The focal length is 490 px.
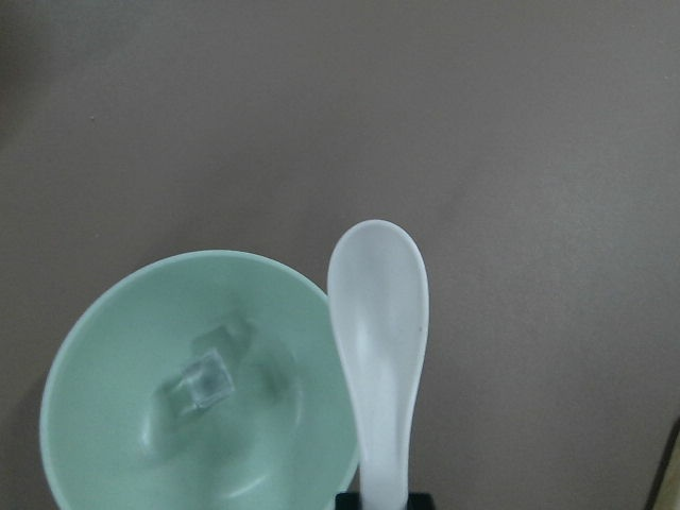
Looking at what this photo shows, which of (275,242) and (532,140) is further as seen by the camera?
(532,140)

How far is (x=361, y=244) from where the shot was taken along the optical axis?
0.611 feet

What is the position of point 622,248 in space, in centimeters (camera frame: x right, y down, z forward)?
(18.8, -0.4, 32.8)

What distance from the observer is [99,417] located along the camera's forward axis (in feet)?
0.734

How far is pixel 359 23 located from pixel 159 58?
151mm

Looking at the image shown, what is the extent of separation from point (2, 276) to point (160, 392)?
0.369 ft

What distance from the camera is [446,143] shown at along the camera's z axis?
34.3cm

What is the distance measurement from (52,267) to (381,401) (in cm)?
21.3

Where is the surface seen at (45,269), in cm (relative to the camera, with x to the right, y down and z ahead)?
(-16.6, 0.9, 27.5)

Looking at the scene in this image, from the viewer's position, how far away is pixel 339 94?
0.349 metres

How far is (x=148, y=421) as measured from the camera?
0.807 feet

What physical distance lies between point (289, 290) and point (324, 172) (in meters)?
0.111

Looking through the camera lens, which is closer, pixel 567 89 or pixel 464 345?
pixel 464 345

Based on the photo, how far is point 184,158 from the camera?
1.028 ft

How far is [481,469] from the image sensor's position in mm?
263

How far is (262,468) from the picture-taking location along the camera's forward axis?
247 mm

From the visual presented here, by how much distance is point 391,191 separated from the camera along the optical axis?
0.323m

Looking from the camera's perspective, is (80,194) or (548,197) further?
(548,197)

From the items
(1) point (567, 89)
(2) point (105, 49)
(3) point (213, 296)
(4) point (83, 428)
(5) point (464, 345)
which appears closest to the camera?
(4) point (83, 428)

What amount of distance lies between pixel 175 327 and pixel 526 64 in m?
0.323

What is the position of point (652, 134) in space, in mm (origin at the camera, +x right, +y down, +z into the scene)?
(236, -90, 371)

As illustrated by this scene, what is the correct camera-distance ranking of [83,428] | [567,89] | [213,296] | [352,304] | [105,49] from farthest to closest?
[567,89] > [105,49] > [213,296] > [83,428] > [352,304]

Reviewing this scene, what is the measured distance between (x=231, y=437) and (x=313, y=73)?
9.77 inches
